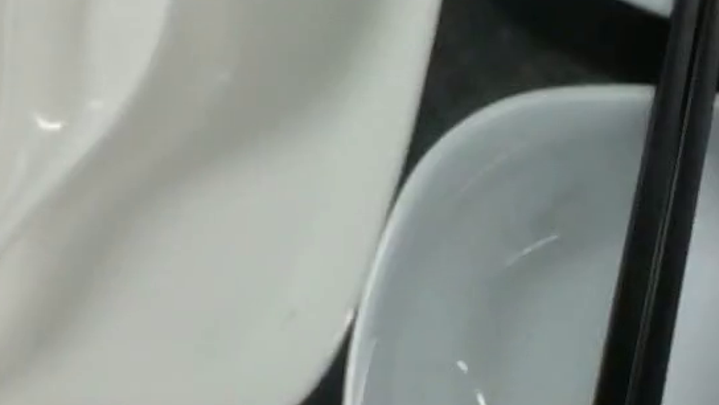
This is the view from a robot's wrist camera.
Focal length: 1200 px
[request] What distance separates the surface at (249,36) from the camera, in cm?
[reply] Approx. 29.4 cm.
[request] From the camera, how far is the surface at (578,223), in cm?
[reply] Approx. 27.8 cm.
[request] How much distance lies between the surface at (578,223) and the surface at (615,180), point to point, in cm?
[reply] Approx. 1.4 cm.
[request] I'm wondering how far the surface at (249,36) is from the surface at (510,305). Report lengths in cm.
[reply] Approx. 8.9 cm.
[request] How much distance separates the camera from the surface at (447,81), in cm?
[reply] Approx. 29.1 cm.
[request] If I drew a straight line from the surface at (710,322) to the surface at (333,66), how long would it be, in cm?
[reply] Approx. 10.6 cm.
[request] What's the depth to the surface at (333,66), in cm?
[reply] Approx. 28.8 cm.
[request] From this vantage point, how far off is the surface at (510,305), in cm?
[reply] Approx. 27.8 cm.
